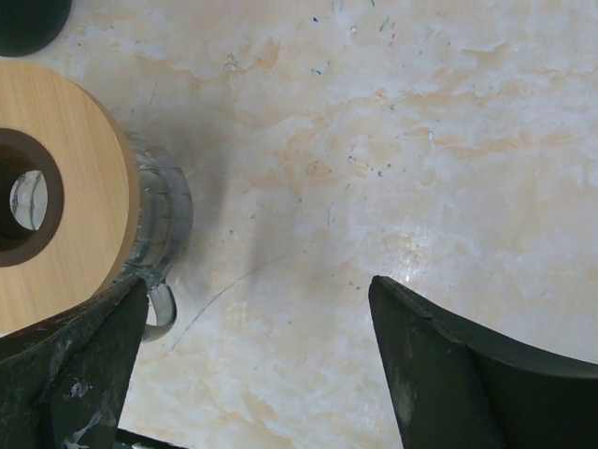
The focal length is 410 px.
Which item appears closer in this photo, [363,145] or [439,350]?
[439,350]

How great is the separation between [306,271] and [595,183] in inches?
7.39

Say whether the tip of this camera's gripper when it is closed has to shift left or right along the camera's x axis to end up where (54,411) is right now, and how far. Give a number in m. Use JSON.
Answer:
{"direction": "left", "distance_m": 0.036}

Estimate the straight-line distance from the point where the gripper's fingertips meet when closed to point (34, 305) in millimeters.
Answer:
105

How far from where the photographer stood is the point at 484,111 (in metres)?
0.264

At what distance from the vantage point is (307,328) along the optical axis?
272 millimetres

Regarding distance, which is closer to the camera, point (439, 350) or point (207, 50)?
point (439, 350)

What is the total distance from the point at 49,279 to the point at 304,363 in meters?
0.169

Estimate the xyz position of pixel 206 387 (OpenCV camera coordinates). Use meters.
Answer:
(-0.065, 0.114, 0.276)

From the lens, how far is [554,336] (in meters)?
0.264

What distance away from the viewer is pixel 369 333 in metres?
0.270

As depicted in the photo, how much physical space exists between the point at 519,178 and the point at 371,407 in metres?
0.176

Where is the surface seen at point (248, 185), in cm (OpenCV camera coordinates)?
(-3.5, -2.6, 27.1)

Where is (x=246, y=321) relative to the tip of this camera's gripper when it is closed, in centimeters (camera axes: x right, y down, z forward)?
(-2.2, 4.4, 12.5)

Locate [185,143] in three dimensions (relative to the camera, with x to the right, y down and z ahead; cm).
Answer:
(-7.8, -5.5, 27.2)

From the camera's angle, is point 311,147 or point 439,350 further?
point 311,147

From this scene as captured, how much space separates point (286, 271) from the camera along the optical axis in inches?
10.69

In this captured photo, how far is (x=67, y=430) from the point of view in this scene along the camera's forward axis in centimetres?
8.5

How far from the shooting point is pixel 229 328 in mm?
274

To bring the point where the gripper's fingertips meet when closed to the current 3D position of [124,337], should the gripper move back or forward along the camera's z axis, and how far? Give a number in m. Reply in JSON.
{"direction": "back", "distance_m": 0.028}

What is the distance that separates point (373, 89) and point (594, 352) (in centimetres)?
21.7

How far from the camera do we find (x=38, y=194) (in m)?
0.203

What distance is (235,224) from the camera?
0.272 meters

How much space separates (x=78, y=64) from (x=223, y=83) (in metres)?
0.106

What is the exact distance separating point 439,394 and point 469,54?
236 mm
